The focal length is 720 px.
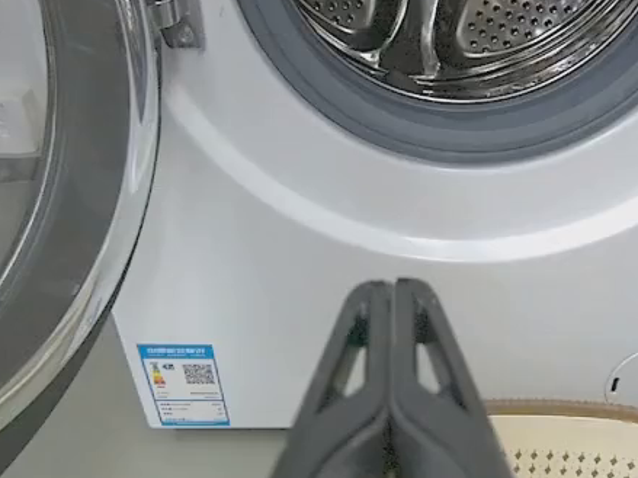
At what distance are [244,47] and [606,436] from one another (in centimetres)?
39.9

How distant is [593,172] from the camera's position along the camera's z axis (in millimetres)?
519

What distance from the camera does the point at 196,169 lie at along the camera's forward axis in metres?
0.538

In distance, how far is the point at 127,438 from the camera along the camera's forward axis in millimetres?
747

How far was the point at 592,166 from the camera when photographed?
51.6 centimetres

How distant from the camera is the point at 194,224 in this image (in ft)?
1.862

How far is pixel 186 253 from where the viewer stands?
0.583 m

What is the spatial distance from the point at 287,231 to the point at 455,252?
0.441 feet

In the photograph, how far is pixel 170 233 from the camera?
572 mm

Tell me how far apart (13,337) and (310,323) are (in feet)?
0.967

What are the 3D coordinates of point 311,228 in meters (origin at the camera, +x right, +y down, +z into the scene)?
(-0.006, -0.007, 0.557)

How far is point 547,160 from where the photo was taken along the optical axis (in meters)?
0.520

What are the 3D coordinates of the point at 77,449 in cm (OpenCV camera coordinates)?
(-24.2, 21.4, 74.2)

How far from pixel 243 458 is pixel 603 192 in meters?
0.427

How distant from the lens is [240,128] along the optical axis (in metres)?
0.536

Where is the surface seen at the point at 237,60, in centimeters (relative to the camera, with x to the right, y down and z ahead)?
(-5.6, -12.4, 50.8)

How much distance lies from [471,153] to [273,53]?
0.525ft

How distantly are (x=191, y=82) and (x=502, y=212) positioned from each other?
0.251m
